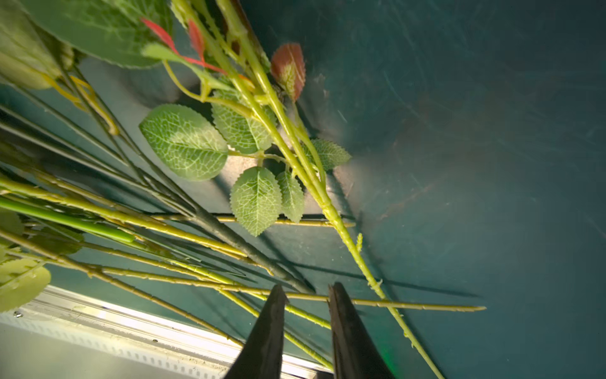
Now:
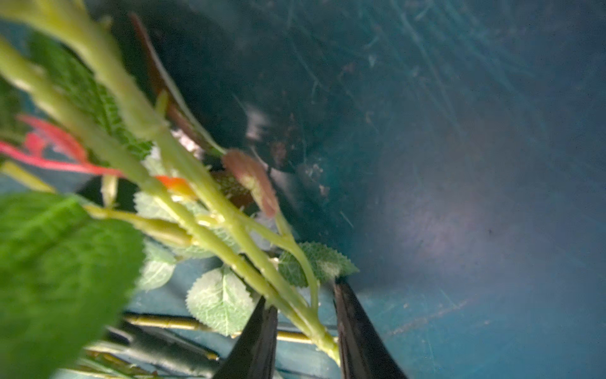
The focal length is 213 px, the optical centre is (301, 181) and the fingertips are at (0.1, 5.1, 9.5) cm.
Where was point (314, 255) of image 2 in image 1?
[319, 148]
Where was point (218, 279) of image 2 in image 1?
[254, 174]
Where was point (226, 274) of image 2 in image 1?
[260, 170]
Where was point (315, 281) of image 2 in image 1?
[322, 169]
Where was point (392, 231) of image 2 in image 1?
[373, 124]
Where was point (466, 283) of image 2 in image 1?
[428, 168]
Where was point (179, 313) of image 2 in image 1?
[223, 210]
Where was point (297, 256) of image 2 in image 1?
[310, 148]
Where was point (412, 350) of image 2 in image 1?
[396, 235]
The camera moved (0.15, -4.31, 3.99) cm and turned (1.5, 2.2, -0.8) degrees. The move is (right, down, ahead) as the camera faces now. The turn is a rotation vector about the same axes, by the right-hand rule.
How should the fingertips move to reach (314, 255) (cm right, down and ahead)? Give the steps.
Match in image 1: (319, 148)
Lens distortion: small, but non-square pixels can throw off triangulation
Estimated depth: about 8.1 cm
Right of the camera: about 0.5 cm
Down from the camera: about 2.6 cm
From the fingertips = (right, down, depth) - fingertips = (0.5, 2.6, 8.1) - (0.1, 5.1, 9.5) = (0.4, -2.5, -1.4) cm
Is that point where the fingertips would close? no
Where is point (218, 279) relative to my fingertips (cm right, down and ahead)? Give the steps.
Match in image 1: (254, 174)
Lens distortion: small
Without the rotation = (254, 174) rotated by (-1.5, -2.2, 0.8) degrees = (245, 179)
Shift in y = 179 - 279 = -100 px
Pixels from centre = 179 - 181 = -2 px
Depth = (focal length * move down - pixels from centre * move ahead) / shift = (213 * (-4.31) - (-2) * 3.99) / (-100) = (-918.03 - (-7.98)) / (-100) = -910.05 / (-100) = 9.1 cm
Right of the camera: about -3.6 cm
Down from the camera: about 3.9 cm
From the fingertips = (right, down, depth) - fingertips = (-3.6, 3.9, 9.1) - (0.1, 5.1, 9.5) = (-3.7, -1.2, -0.4) cm
Is that point where the fingertips would close? maybe
